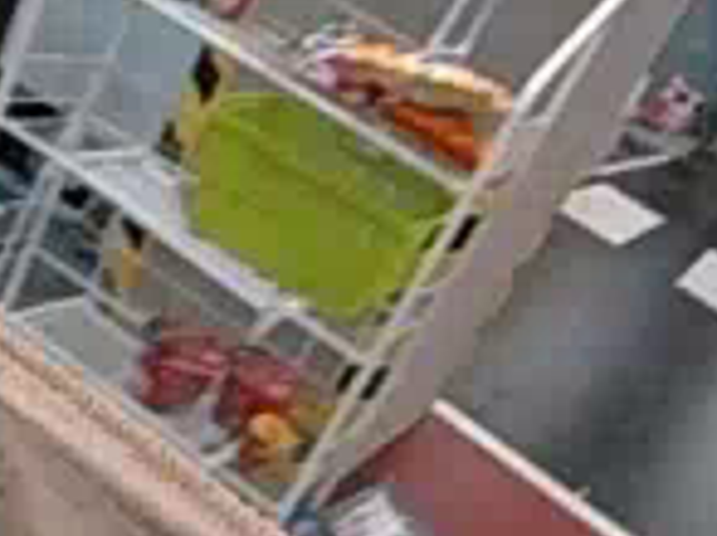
- Camera-to-spot at (553, 343) range? Report lengths in m.
- 4.3 metres
- The spot at (407, 21) vs the spot at (612, 260): is the first one farther from the camera? Write 1 for yes and 0 for no.
- 0
- How far is the spot at (651, 509) away from the spot at (241, 12)? Report lengths in m.
- 2.3 metres
- 0.87 metres: is the spot at (285, 80) farther than that from the camera? Write 1 for yes and 0 for no.
- 1
